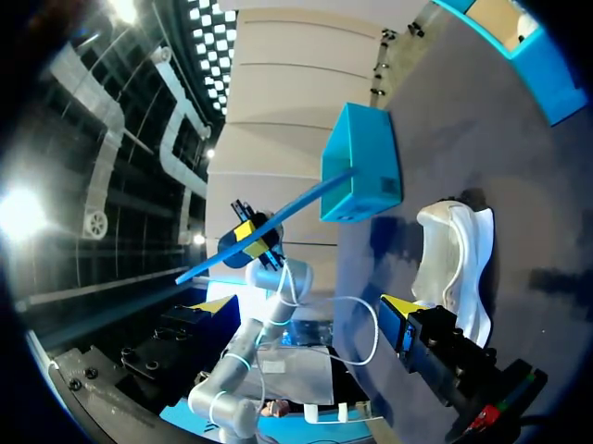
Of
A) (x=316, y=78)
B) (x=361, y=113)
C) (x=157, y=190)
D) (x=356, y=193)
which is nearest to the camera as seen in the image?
(x=356, y=193)

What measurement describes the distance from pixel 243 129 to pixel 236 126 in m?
0.108

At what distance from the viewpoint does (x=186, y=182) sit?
15.954 ft

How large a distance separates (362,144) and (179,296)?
6308 mm

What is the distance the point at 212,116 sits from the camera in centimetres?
461.9

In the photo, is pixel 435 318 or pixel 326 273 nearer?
pixel 435 318

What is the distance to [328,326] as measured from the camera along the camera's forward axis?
7.056ft

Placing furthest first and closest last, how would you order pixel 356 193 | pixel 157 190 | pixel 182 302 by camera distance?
pixel 182 302, pixel 157 190, pixel 356 193

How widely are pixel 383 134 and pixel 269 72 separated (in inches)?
84.30

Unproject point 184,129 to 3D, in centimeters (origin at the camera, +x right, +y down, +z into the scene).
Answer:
(-354.5, -279.4, 417.8)

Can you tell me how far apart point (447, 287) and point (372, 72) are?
8.911 feet

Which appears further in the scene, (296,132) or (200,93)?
(200,93)

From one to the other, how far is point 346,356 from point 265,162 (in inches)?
71.48

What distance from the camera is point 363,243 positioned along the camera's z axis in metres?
0.689

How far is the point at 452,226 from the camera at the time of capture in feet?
0.643

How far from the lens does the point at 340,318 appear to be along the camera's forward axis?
87.6cm

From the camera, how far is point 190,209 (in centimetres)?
530.1

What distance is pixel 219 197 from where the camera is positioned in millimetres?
1843

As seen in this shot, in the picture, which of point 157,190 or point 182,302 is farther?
point 182,302

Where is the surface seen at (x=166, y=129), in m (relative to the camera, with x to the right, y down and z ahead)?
(-3.656, -2.486, 3.500)

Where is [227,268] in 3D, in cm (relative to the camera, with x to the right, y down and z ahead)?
(-89.8, 45.0, 196.0)

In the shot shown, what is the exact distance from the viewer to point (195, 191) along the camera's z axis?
5373mm

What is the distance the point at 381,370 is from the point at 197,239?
6.269m
